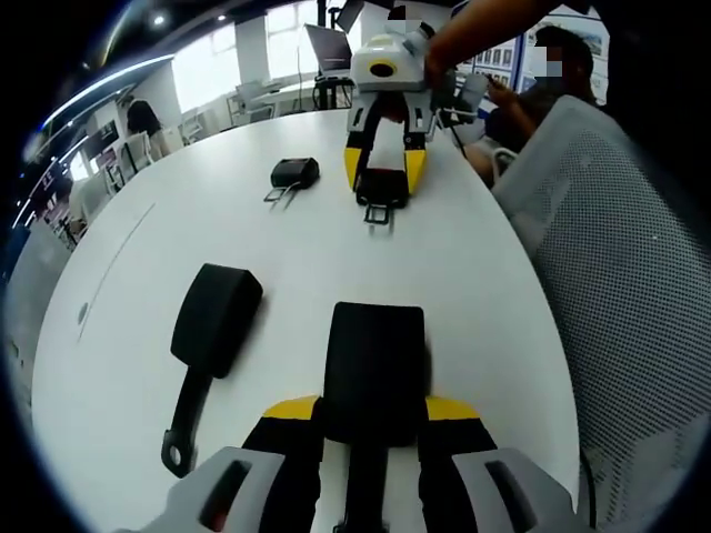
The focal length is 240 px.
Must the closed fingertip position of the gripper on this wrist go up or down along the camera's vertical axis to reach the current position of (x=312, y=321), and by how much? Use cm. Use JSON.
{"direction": "up", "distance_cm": 3.3}

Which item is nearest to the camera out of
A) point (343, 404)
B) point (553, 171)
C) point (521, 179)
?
point (343, 404)

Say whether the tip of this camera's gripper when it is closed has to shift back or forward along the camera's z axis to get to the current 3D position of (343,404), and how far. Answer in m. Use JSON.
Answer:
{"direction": "back", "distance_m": 0.022}

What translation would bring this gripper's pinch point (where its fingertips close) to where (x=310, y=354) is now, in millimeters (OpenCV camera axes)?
(-38, -14, 23)

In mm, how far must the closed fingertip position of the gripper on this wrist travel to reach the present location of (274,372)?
62

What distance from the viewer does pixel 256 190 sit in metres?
0.26

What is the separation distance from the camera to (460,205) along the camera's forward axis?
0.23 metres

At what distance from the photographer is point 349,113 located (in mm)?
225

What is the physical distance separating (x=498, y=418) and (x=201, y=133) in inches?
206.05

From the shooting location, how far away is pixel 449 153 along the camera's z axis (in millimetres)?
317

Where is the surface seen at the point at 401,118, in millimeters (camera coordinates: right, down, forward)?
(48, -220, 255)

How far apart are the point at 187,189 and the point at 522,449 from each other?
528 mm

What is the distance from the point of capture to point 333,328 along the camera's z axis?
0.374 ft

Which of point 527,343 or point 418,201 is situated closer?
point 527,343

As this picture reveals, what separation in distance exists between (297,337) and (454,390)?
104mm

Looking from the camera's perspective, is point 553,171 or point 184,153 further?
point 184,153

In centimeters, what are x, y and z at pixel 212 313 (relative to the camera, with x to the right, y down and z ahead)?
(-9.5, 1.9, 12.3)

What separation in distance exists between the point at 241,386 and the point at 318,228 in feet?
0.48

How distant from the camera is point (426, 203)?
229 millimetres

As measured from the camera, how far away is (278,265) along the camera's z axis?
0.18 meters

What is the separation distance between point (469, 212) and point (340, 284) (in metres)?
0.16

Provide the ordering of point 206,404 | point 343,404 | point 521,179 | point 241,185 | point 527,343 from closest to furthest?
point 343,404 < point 206,404 < point 527,343 < point 521,179 < point 241,185

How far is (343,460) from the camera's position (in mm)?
100

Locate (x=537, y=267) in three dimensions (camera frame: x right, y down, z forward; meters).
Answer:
(0.187, -0.018, 0.206)

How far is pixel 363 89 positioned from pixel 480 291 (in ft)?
0.82

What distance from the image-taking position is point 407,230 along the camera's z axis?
0.668 feet

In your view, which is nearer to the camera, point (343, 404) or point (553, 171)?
point (343, 404)
